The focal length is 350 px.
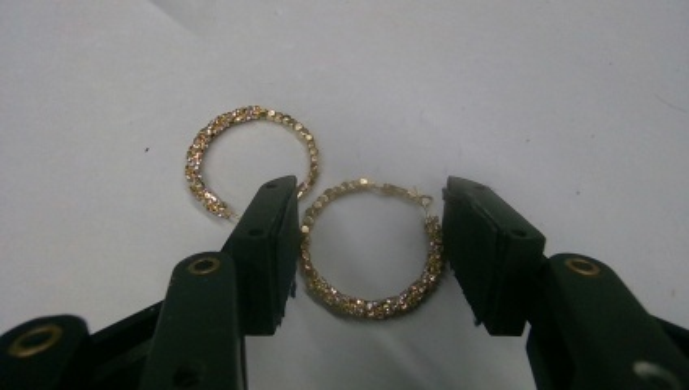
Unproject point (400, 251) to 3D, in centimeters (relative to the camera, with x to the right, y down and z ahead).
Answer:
(1.8, 1.7, 11.0)

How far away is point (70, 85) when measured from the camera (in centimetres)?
13.5

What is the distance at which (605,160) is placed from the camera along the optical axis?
0.418 ft

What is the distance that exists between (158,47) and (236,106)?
4.7 centimetres

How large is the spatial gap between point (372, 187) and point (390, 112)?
0.033 m

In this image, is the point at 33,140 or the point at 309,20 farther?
the point at 309,20

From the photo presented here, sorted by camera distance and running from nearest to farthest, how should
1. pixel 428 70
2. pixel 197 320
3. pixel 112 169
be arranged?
pixel 197 320 < pixel 112 169 < pixel 428 70

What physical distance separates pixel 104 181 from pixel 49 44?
75 millimetres

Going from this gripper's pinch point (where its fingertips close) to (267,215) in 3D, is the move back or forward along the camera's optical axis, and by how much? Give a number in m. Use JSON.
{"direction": "back", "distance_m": 0.034}

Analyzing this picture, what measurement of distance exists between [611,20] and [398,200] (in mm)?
140

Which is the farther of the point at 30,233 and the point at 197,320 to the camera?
the point at 30,233

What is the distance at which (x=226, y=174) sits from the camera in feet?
0.392

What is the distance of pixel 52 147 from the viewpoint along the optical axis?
0.401ft

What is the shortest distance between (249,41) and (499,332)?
0.456ft

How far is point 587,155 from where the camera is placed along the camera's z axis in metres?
0.128

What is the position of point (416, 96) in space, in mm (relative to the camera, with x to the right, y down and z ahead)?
(28, -38, 137)

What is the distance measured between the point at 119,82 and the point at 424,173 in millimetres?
122

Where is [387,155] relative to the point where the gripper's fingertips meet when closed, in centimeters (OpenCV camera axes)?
(0.7, -2.1, 1.3)

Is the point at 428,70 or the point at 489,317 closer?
the point at 489,317

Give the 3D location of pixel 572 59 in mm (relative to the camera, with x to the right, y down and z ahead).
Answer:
(98, -58, 149)

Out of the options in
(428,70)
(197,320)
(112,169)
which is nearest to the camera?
(197,320)

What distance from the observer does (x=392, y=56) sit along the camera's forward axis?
0.146 metres

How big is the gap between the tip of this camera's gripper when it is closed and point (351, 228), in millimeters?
7

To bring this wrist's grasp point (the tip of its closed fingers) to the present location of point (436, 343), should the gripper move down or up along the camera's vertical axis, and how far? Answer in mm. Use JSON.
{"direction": "down", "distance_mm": 35}

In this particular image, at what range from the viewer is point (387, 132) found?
129 mm

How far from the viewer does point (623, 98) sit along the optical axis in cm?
14.1

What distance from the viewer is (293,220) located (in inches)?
3.49
